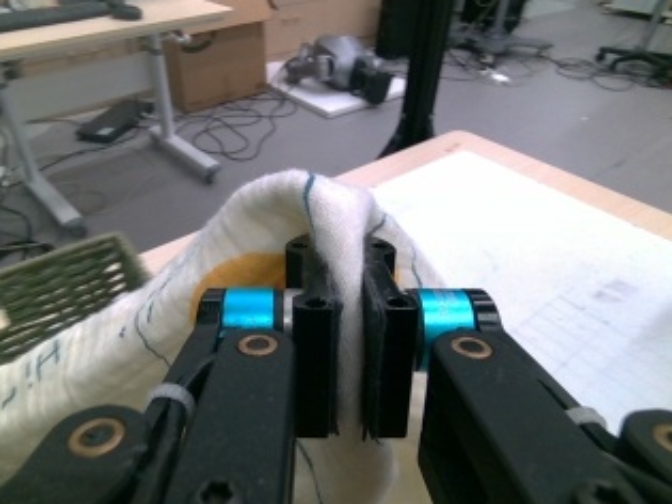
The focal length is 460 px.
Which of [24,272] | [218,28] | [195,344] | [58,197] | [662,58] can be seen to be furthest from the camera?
[662,58]

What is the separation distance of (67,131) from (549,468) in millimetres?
2517

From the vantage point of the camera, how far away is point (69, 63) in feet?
5.287

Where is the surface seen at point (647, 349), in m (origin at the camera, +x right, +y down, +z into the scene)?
(0.279, 0.088, 0.445)

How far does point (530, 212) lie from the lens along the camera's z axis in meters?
0.611

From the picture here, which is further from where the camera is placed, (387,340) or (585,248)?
(585,248)

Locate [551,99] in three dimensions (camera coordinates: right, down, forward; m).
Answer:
(1.220, -0.872, 2.759)

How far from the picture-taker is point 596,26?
157.66 inches

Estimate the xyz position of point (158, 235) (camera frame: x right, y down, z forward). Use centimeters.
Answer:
(-60.8, -5.5, 153.5)

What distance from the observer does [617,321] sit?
0.470 metres

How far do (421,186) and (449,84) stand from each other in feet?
8.162

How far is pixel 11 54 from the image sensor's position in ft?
3.602

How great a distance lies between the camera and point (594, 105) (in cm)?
270.8

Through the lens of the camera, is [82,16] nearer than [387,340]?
No

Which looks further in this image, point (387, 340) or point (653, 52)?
point (653, 52)

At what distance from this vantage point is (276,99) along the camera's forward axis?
2.551 metres

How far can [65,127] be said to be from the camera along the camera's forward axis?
2.132 meters

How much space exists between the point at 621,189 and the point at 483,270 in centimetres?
179.6

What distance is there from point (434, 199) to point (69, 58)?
1.656m

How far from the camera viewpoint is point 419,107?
5.071 feet

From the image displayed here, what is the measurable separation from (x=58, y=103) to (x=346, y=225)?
6.274 feet

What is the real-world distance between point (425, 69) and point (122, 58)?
113.6 centimetres

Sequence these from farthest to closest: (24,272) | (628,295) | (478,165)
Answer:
(478,165)
(628,295)
(24,272)
